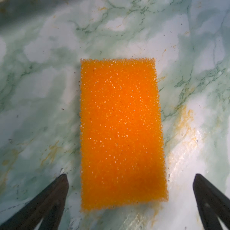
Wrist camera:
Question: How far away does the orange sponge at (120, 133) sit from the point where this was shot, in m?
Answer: 0.110

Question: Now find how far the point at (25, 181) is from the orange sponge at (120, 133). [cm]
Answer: 9.2

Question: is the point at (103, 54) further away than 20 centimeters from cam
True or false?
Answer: false

